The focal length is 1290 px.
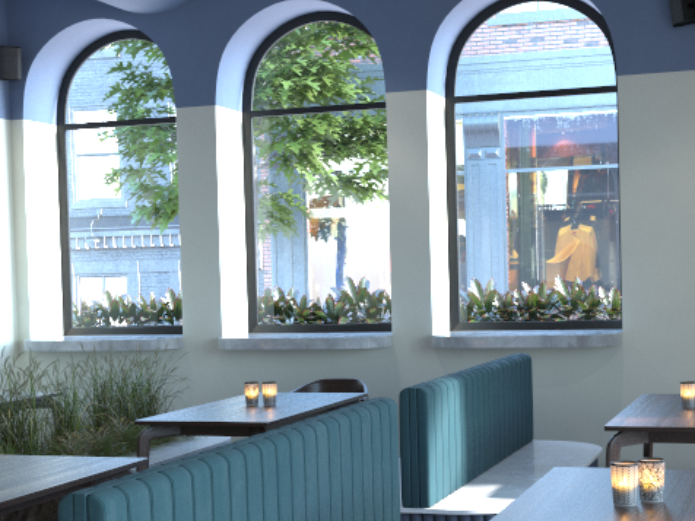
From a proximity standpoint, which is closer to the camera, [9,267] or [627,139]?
[627,139]

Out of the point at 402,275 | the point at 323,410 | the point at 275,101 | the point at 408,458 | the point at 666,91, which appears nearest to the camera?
the point at 408,458

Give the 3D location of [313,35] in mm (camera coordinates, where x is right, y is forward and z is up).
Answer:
(-254, 9737, 1671)

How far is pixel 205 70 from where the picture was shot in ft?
31.1

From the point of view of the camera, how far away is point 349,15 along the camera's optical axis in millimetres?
9622

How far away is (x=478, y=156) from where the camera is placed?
931 cm

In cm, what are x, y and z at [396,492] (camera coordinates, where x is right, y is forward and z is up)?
(18, 485, -88)

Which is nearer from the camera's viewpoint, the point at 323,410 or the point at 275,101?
the point at 323,410

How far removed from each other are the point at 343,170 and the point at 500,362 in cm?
330

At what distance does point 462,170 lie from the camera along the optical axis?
368 inches

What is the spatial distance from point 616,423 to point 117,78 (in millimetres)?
6020

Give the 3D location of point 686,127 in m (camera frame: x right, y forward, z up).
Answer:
(2.19, 8.35, 0.85)

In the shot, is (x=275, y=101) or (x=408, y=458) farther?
(x=275, y=101)

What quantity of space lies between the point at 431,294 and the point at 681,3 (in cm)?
250

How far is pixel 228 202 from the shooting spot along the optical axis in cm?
962

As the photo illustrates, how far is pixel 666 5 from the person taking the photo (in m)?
8.40

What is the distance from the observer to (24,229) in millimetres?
9984

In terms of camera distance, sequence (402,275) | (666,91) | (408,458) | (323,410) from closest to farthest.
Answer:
(408,458)
(323,410)
(666,91)
(402,275)

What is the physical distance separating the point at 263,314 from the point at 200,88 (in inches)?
69.1

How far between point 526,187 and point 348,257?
4.68ft

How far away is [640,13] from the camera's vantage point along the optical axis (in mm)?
8455

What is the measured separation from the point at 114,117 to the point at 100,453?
4.13 m

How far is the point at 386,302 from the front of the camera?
9546mm
